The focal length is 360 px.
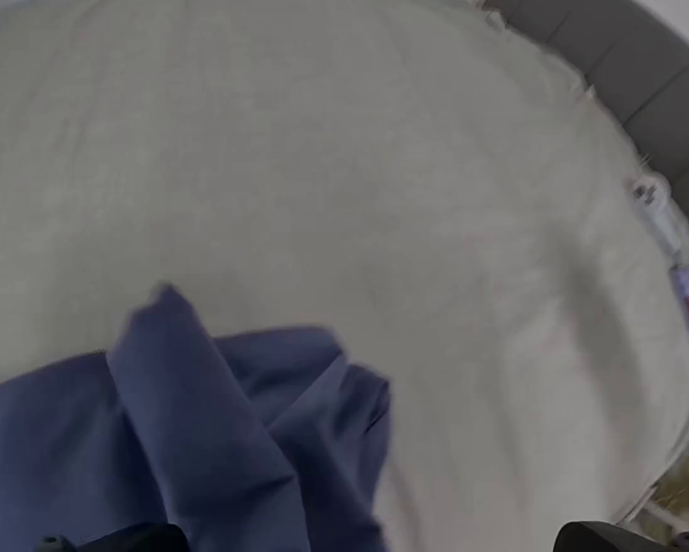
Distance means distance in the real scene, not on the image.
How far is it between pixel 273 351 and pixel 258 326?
0.017 m

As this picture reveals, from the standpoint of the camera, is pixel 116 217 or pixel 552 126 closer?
pixel 116 217

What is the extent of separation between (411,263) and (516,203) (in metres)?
0.156

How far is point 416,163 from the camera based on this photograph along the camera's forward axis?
0.284 m

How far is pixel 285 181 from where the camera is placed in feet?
0.751

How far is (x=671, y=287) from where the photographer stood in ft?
1.291

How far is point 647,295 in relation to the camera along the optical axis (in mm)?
344

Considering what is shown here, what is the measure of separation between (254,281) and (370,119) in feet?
0.619

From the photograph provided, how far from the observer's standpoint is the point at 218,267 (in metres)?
0.184

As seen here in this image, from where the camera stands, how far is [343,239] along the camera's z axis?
0.720 ft

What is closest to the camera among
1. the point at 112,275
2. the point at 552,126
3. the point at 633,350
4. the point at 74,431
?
the point at 74,431

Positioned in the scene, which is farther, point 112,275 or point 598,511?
point 598,511

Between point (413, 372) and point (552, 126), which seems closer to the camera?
point (413, 372)

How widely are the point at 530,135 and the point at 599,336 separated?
0.889ft

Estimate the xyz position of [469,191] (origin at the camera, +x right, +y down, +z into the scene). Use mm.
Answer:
(104, -75, 290)

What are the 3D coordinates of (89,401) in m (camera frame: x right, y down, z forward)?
(-0.119, 0.050, 0.131)

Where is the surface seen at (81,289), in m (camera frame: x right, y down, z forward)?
(-0.135, -0.001, 0.153)

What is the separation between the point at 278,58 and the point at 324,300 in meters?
0.261

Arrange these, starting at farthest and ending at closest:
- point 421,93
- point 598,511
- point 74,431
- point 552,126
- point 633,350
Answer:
point 552,126 > point 421,93 > point 633,350 > point 598,511 > point 74,431

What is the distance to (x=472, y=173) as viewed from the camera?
30.7 centimetres

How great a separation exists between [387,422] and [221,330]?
9.6 centimetres

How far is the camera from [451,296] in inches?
8.91

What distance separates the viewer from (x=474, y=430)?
185mm
